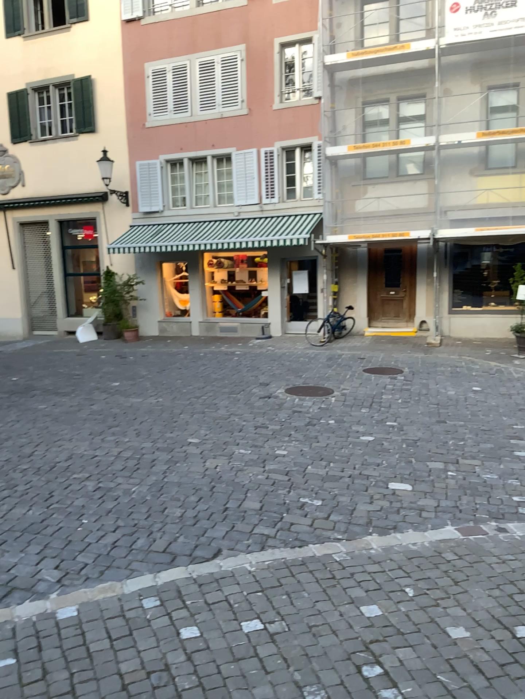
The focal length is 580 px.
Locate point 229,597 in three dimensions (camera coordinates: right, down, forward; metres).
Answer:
(-0.18, 1.49, 3.40)

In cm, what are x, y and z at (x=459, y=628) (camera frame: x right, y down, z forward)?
(104, 150, 306)

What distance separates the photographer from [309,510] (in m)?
4.62

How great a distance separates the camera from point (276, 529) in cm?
430

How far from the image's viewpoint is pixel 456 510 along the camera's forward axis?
4578 mm

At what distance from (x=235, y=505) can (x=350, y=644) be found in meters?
1.91

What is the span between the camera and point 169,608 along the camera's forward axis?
330cm

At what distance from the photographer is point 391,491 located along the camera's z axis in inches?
196

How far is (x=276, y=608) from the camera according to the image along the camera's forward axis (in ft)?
10.7

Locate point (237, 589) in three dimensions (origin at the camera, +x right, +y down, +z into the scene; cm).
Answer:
(-14, 148, 349)

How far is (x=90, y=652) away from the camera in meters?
2.93

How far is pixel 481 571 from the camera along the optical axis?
12.0 ft

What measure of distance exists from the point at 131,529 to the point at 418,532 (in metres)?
2.09

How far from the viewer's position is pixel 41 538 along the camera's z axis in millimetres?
4160
